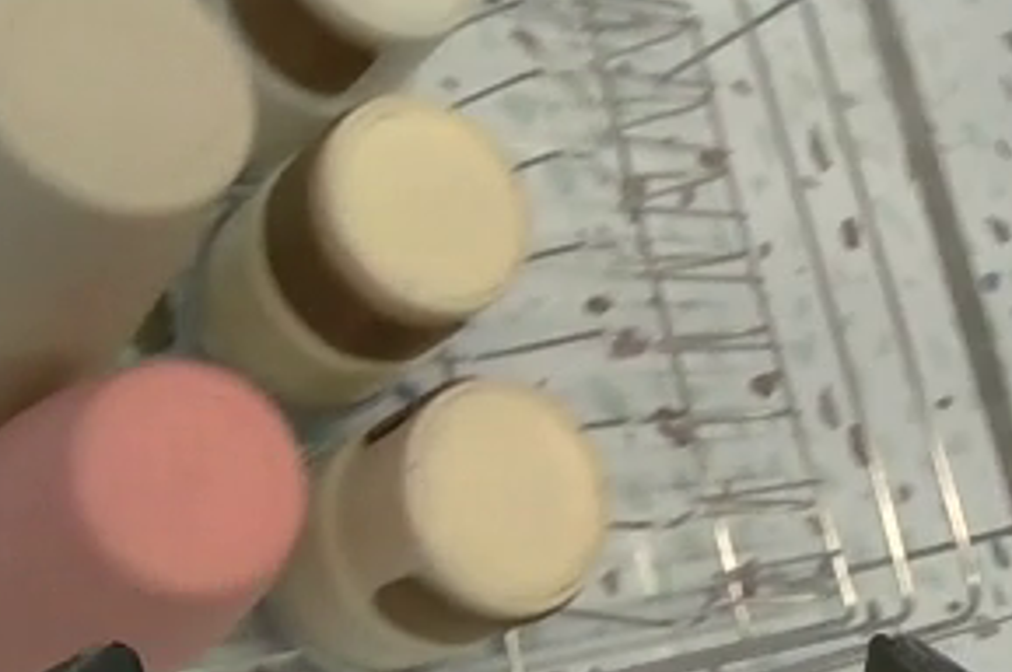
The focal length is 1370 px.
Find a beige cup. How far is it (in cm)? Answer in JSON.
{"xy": [456, 530], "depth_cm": 34.5}
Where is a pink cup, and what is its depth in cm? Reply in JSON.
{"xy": [127, 512], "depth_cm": 27.4}
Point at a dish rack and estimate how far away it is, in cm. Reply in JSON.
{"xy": [744, 299], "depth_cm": 61.1}
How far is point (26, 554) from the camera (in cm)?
28.2
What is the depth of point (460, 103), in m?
0.542
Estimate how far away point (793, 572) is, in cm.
58.0
